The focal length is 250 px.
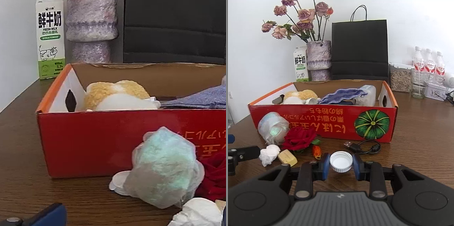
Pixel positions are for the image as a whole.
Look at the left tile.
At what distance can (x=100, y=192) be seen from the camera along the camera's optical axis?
0.219 m

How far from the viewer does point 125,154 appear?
0.227 metres

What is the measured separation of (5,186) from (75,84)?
0.678 ft

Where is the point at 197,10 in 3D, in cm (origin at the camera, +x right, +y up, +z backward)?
(19.6, 25.6, -54.0)

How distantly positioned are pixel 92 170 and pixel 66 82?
15.4 cm

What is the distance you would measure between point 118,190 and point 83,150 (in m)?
0.048

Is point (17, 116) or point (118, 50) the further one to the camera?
point (118, 50)

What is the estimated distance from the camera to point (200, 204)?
0.163 m

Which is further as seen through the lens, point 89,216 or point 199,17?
point 199,17

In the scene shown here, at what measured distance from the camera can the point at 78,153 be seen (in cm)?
22.5

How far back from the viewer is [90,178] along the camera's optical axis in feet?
0.784

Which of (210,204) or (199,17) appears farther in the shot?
(199,17)

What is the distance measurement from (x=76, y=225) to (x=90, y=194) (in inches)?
1.57

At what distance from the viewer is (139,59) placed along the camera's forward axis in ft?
1.941

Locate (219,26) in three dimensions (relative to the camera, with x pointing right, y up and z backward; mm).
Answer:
(253, 221, -543)

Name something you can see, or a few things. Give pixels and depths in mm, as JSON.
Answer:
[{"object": "folded lavender cloth", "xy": [223, 96], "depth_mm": 258}, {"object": "crumpled white tissue", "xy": [195, 223], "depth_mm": 151}, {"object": "yellow-and-white plush toy", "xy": [114, 95], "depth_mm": 306}]

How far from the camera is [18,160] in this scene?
275 mm

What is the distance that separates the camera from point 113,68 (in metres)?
0.424
